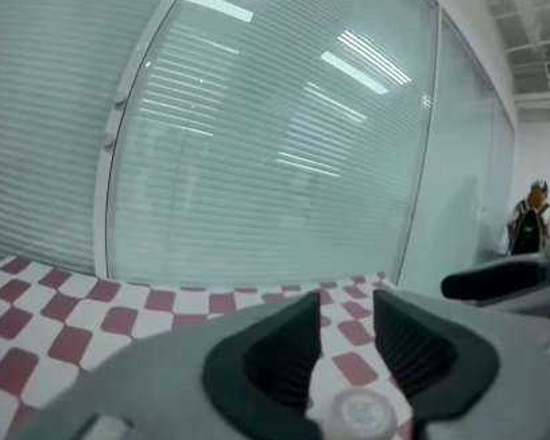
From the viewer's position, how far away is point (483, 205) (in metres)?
1.12

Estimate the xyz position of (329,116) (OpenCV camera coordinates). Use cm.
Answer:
(16.1, -33.1, 58.3)

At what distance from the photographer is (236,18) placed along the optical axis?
1.409 ft

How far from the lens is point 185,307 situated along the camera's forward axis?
0.46 m

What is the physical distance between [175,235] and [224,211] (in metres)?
0.14

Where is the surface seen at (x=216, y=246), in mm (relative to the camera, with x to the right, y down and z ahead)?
(-159, 71, 571)

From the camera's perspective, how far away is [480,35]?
0.69 m

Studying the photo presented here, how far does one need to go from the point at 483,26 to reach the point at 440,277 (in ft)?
7.55

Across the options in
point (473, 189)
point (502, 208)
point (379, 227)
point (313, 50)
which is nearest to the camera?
point (313, 50)

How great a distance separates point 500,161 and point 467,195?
1.01 meters

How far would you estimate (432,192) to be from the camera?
0.82 meters

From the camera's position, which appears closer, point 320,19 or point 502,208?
point 320,19

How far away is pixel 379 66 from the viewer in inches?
22.96

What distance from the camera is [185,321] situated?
0.42 meters

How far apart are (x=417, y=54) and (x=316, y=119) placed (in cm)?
70.0

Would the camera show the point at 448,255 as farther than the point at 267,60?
Yes

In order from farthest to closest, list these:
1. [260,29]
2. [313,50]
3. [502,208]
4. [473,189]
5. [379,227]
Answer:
[502,208] → [473,189] → [379,227] → [313,50] → [260,29]

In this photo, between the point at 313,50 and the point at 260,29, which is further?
the point at 313,50

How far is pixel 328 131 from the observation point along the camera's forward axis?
0.59 meters

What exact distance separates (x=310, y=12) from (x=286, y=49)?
0.605ft

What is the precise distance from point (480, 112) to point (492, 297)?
173.2cm

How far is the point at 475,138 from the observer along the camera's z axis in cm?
89.6

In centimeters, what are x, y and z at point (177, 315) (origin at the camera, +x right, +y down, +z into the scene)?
(-21.5, 20.1, 43.1)
